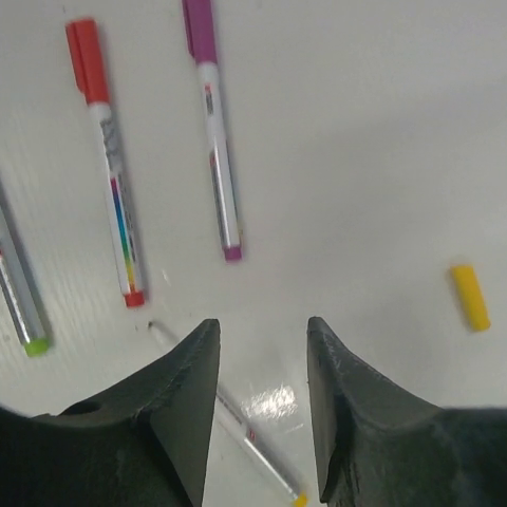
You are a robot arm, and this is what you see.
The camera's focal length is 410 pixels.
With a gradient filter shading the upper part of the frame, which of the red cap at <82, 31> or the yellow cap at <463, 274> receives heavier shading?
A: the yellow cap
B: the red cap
B
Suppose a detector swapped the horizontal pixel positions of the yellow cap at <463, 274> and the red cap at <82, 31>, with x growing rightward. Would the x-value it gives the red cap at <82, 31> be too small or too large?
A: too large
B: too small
A
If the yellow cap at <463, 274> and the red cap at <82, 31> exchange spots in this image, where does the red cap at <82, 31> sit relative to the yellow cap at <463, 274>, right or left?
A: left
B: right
B
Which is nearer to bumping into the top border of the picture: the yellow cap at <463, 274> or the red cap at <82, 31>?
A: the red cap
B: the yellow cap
A
